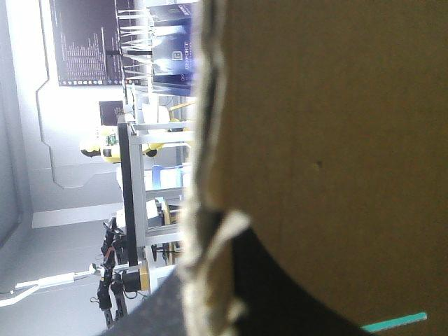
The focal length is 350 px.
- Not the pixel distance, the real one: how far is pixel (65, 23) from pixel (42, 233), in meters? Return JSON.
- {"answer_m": 2.192}
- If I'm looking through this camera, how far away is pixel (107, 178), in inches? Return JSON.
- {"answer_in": 151.8}
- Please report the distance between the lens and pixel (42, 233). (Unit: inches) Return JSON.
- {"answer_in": 148.0}
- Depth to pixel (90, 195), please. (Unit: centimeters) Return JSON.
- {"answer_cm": 388.9}
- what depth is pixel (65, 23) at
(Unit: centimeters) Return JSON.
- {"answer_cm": 327.2}
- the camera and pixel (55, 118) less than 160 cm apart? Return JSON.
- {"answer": false}
